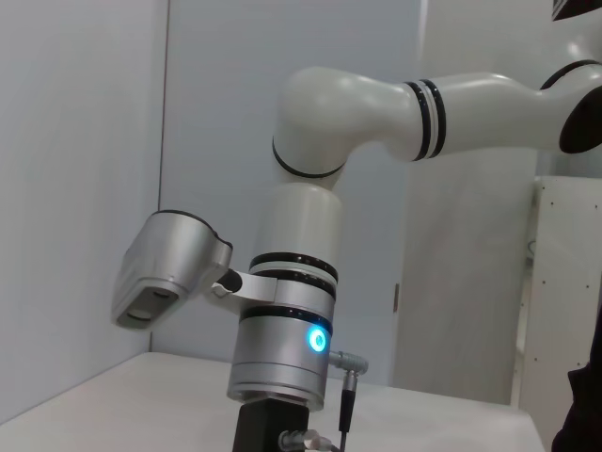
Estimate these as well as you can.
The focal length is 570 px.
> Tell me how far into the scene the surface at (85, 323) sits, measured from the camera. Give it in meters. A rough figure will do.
0.76
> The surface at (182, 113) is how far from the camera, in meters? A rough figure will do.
0.88
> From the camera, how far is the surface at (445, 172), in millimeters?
1655
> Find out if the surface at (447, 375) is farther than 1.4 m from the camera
yes
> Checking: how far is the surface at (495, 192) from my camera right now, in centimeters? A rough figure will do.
165
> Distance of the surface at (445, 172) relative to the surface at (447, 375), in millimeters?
600
